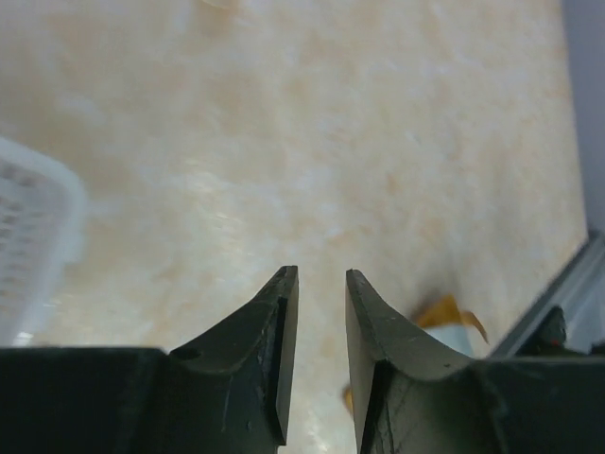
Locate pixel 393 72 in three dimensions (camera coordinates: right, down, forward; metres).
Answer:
(0.085, -0.145, 0.378)

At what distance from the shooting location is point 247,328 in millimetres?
89

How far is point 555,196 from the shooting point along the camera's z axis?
59.8 cm

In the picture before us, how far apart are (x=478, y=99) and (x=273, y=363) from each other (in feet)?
1.50

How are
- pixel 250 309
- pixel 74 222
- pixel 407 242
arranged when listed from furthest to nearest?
pixel 407 242 > pixel 74 222 > pixel 250 309

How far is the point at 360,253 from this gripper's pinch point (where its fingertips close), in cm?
22.5

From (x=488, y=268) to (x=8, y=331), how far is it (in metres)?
0.48

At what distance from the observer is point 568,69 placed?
1.970 feet

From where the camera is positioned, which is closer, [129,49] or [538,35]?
[129,49]

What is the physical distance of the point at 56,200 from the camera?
20.2cm

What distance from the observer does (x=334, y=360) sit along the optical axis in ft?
1.18

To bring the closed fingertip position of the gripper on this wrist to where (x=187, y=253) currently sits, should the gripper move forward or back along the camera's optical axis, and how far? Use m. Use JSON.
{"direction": "forward", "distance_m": 0.127}

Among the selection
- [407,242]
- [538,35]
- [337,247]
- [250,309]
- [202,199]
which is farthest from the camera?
[538,35]

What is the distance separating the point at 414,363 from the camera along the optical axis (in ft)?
0.22

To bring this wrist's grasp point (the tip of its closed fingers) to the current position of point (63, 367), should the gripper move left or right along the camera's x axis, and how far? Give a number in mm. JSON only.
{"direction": "left", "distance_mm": 25}

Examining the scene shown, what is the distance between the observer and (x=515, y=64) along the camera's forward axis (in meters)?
0.51

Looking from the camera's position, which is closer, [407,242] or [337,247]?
[337,247]

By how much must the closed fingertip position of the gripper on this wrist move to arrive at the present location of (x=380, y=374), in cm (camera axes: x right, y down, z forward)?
(0.7, 0.6, -8.0)

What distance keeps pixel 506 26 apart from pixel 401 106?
0.735ft

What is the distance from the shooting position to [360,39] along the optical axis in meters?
0.35

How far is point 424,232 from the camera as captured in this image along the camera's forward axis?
42.1 centimetres

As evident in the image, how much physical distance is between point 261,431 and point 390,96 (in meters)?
0.35

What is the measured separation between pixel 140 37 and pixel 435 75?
28.9 centimetres

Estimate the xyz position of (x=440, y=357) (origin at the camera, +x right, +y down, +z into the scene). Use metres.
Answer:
(0.024, 0.023, 0.071)

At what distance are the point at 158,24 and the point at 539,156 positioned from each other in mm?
522

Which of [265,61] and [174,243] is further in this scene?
[265,61]

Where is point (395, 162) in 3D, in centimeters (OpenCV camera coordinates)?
(8.9, -6.2, 38.8)
